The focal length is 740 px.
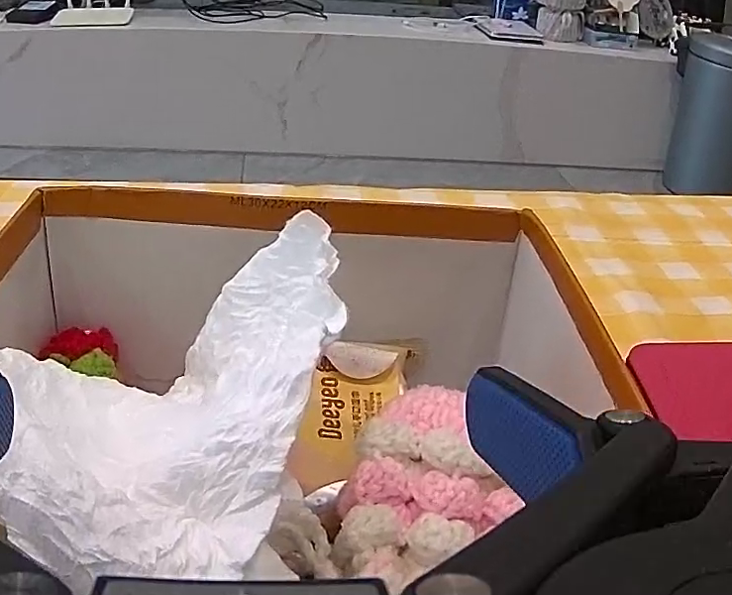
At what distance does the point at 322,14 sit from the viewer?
5.606 feet

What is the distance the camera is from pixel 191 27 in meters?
1.541

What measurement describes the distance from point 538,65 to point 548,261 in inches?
59.79

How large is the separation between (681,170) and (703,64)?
0.263 meters

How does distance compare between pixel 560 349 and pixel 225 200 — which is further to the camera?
pixel 225 200

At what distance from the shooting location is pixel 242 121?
5.427 ft

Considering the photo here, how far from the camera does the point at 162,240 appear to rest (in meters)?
0.295

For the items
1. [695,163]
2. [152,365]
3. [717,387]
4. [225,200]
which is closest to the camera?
[717,387]

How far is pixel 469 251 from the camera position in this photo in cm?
30.7

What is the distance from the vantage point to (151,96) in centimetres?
160.0

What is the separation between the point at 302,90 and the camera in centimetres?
163.3

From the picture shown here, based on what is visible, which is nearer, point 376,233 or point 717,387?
point 717,387

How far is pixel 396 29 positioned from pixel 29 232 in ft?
4.998

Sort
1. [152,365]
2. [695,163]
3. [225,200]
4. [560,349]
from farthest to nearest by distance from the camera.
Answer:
[695,163]
[152,365]
[225,200]
[560,349]

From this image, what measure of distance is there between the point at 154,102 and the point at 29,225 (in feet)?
4.738

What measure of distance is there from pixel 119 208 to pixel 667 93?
1.739m

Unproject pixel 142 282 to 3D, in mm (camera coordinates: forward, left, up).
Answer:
(304, 94, 6)

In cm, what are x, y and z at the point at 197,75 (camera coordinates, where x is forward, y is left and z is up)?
(158.8, 37.5, 49.9)

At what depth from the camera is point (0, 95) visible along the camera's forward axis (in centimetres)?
154.9

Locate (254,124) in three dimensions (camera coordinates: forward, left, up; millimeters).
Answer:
(1661, 255, 398)

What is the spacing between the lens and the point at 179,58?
1562mm

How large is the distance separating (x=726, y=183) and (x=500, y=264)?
62.13 inches

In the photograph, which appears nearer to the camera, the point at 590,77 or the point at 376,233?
the point at 376,233
